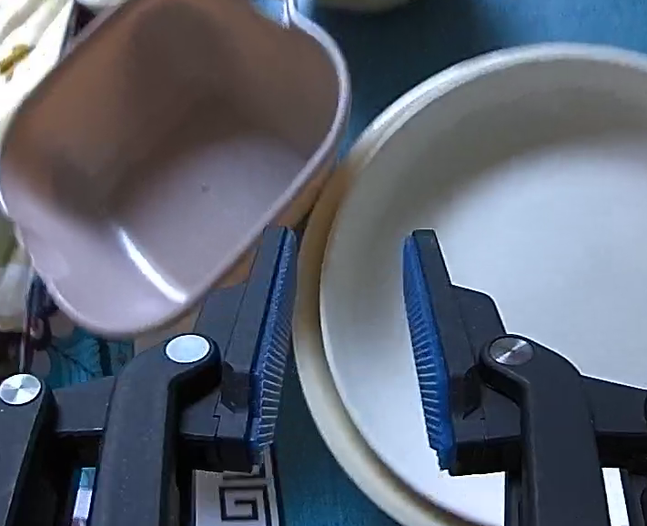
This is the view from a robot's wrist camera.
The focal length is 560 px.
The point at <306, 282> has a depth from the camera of 0.21 m.
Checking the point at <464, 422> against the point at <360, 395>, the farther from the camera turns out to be the point at <360, 395>.
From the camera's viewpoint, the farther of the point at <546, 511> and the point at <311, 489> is the point at <311, 489>.
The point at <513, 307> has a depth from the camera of 0.19 m.
